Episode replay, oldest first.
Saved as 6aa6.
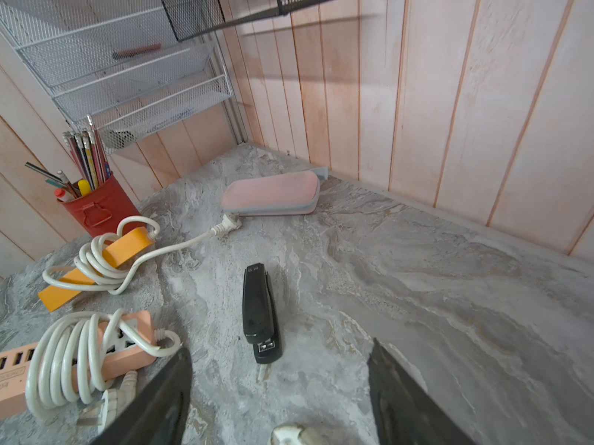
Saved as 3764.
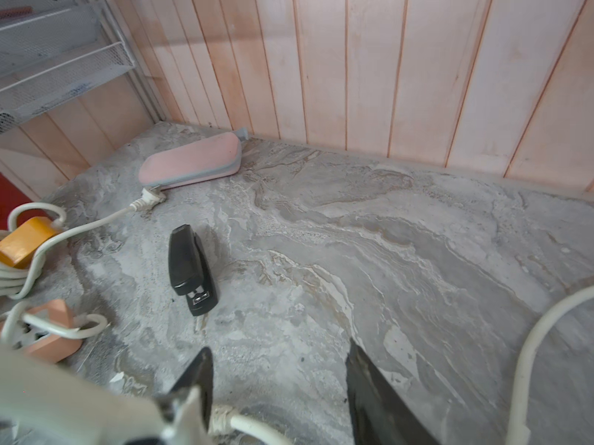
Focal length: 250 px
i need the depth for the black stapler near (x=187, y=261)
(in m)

~0.244 meters

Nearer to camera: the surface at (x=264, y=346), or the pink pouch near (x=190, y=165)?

the surface at (x=264, y=346)

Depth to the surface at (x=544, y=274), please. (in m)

~0.223 meters

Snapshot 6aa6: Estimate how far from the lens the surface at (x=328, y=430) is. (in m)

~0.210 meters

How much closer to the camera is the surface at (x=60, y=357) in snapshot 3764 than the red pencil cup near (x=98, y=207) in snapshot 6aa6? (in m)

0.163 meters

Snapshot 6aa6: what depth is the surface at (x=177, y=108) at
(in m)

~0.538 meters

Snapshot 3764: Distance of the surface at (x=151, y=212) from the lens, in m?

~0.384 meters

